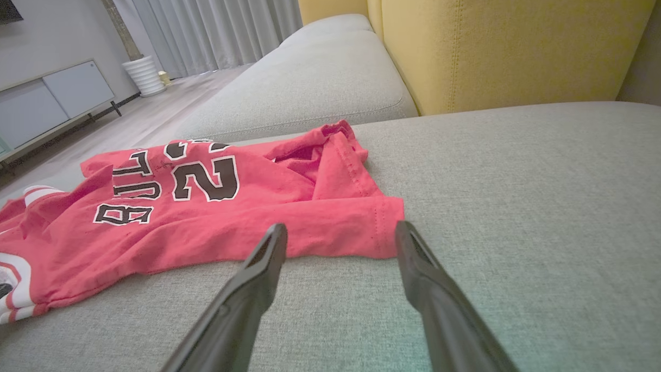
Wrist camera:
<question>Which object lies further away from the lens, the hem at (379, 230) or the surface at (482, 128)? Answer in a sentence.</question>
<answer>Between the hem at (379, 230) and the surface at (482, 128), the greater distance from the camera belongs to the surface at (482, 128).</answer>
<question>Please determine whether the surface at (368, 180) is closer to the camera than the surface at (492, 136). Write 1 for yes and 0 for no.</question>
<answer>1</answer>
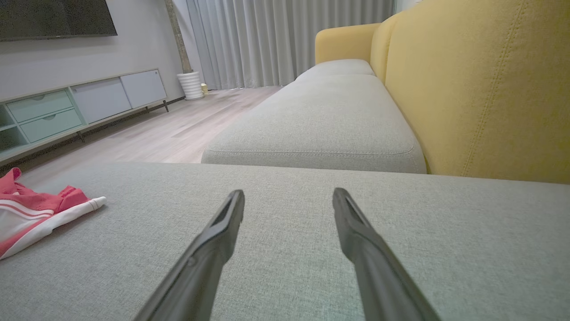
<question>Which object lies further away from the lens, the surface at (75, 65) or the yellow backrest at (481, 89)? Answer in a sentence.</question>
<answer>Between the surface at (75, 65) and the yellow backrest at (481, 89), the greater distance from the camera belongs to the surface at (75, 65).</answer>
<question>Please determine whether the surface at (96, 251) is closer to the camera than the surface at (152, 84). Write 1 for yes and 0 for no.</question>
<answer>1</answer>
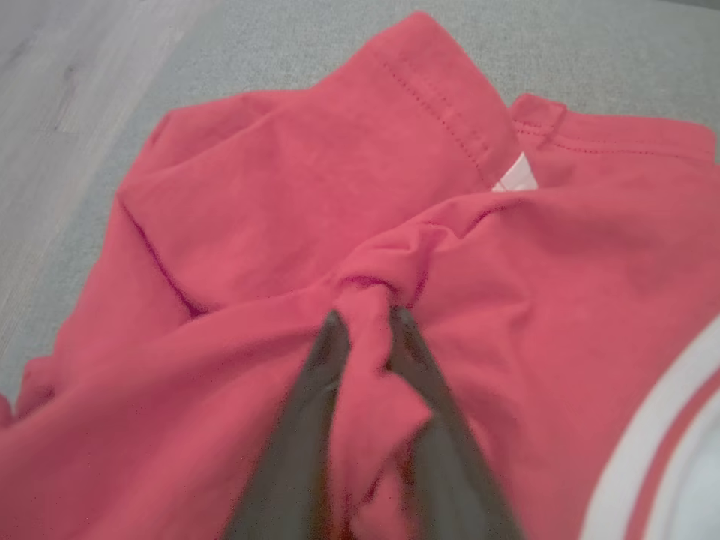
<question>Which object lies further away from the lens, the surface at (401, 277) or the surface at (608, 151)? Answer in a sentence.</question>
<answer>Between the surface at (401, 277) and the surface at (608, 151), the greater distance from the camera belongs to the surface at (608, 151).</answer>
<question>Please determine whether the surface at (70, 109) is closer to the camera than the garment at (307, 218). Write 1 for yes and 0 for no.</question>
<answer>0</answer>
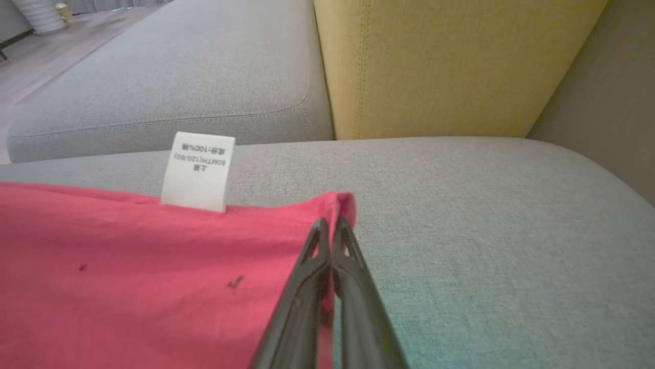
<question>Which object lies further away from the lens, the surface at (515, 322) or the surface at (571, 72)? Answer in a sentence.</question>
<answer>Between the surface at (515, 322) and the surface at (571, 72), the greater distance from the camera belongs to the surface at (571, 72).</answer>
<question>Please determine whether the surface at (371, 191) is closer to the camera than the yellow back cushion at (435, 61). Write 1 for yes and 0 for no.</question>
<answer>1</answer>
